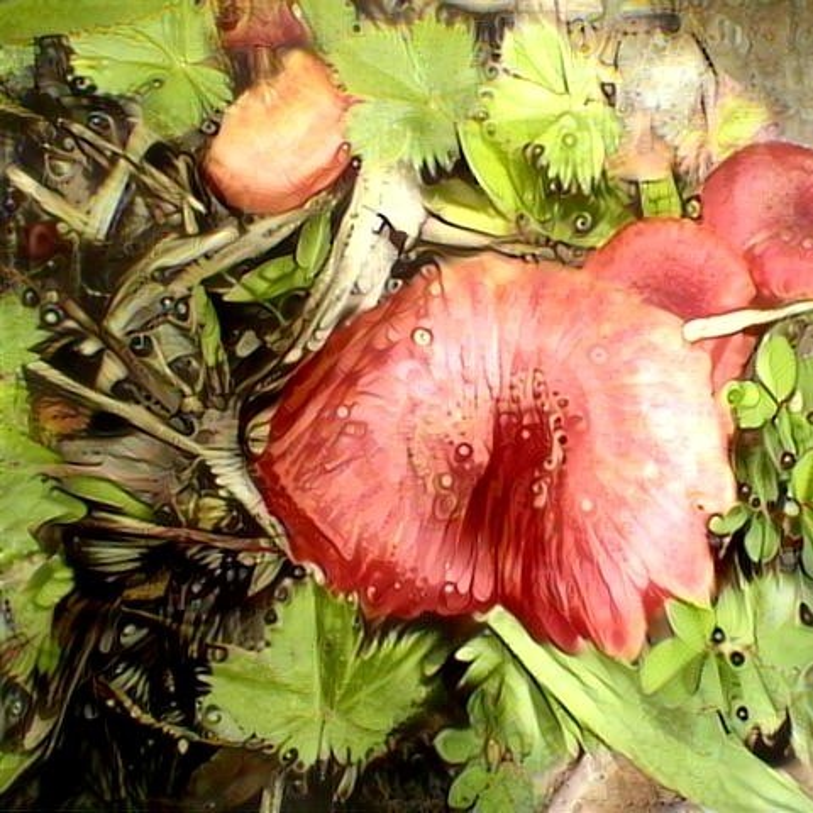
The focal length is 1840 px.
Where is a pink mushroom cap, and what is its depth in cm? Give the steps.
Pixel: (507, 456)
Opposite edges: (273, 432), (730, 476)
Span in the image = √((730 − 273)² + (476 − 432)²) = 459 px
Physical span ≈ 6.0 cm
Depth = focal length × physical span / span in the image = 1840 × 6.0 / 459 = 24.1 cm
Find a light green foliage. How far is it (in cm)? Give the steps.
Pixel: (322, 683)
Opposite edges: (204, 702), (439, 663)
Span in the image = √((439 − 204)² + (702 − 663)²) = 238 px
Physical span ≈ 3.1 cm
Depth = focal length × physical span / span in the image = 1840 × 3.1 / 238 = 24.0 cm
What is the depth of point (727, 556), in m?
0.240
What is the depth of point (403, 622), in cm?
23.9
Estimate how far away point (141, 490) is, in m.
0.239
